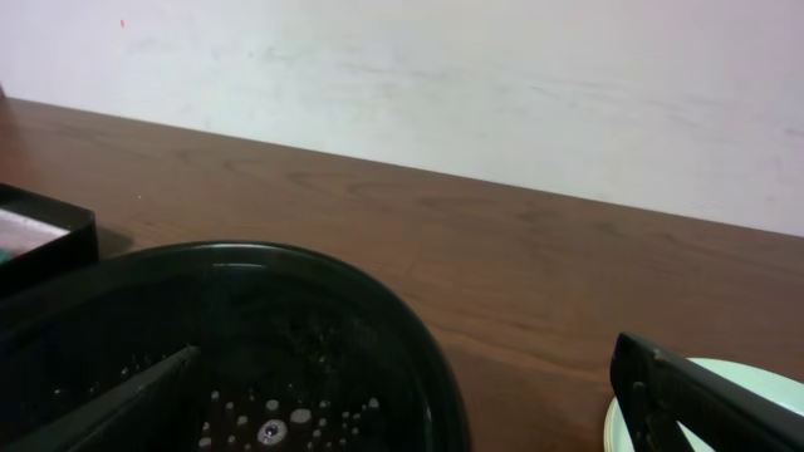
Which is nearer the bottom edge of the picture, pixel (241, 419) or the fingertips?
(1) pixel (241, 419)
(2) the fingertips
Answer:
(1)
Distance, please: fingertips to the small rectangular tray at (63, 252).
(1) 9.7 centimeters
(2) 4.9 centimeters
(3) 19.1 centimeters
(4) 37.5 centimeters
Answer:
(4)
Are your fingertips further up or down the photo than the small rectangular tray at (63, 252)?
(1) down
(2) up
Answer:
(1)
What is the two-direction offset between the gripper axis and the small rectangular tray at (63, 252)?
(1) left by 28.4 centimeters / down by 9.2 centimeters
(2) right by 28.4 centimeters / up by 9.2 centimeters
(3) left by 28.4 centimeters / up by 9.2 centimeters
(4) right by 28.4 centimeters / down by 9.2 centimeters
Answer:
(1)
